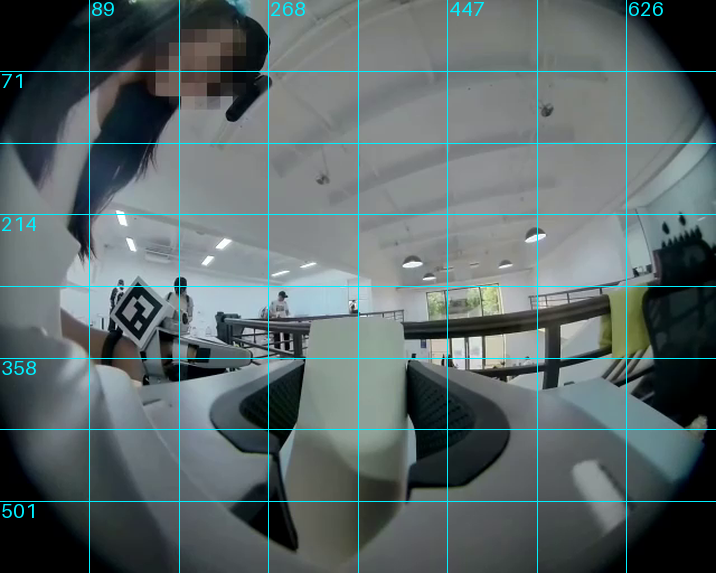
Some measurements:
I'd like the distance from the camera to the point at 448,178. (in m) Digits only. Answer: 2.91
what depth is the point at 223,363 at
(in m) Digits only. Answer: 0.17
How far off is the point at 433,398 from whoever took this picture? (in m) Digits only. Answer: 0.07
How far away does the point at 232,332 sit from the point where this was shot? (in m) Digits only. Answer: 1.82
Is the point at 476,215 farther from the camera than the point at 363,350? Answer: yep
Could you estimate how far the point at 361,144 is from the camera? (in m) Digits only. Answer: 2.30
